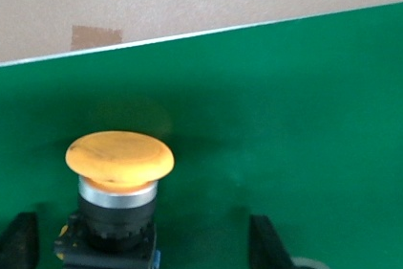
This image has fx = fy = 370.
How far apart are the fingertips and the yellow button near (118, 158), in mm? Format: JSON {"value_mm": 47}
